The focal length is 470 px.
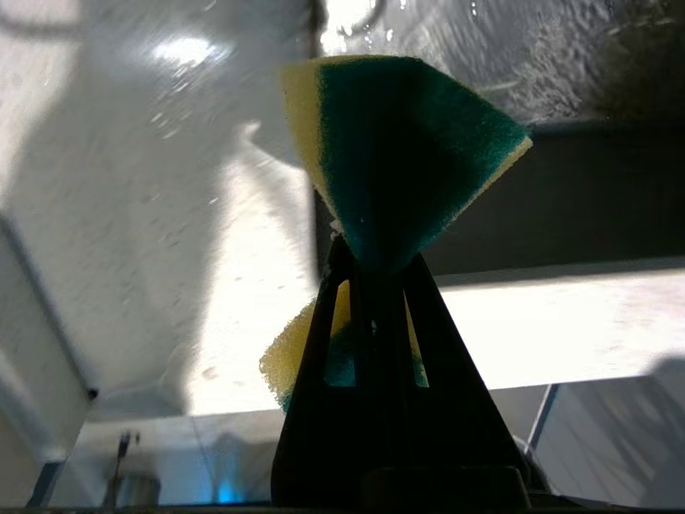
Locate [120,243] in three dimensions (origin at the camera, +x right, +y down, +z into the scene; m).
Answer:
(-0.120, -0.007, 0.243)

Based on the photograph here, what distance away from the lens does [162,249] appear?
0.812ft

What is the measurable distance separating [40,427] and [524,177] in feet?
1.308

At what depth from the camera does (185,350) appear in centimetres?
28.9

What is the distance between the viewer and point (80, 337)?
10.83 inches

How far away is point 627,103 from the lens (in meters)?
0.455

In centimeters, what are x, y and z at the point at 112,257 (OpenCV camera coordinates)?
(-12.6, 0.0, 24.7)

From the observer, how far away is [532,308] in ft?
0.987

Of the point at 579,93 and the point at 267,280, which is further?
the point at 579,93

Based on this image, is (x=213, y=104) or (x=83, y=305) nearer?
(x=213, y=104)

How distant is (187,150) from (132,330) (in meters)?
0.124

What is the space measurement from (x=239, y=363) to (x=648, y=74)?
0.455 m

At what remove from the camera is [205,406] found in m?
0.319

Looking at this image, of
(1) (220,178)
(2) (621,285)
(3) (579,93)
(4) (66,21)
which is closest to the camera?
(4) (66,21)

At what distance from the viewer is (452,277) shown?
0.971 ft

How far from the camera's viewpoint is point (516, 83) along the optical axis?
43.5 centimetres

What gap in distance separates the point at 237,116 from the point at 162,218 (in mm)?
68

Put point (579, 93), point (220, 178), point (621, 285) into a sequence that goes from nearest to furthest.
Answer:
point (220, 178) < point (621, 285) < point (579, 93)

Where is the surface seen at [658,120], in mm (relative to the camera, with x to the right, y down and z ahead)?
(313, -136, 466)

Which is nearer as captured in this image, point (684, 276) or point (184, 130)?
point (184, 130)

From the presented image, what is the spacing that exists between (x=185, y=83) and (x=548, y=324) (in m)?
0.263

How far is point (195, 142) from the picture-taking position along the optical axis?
21.7 centimetres

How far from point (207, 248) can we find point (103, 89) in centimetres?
9.1
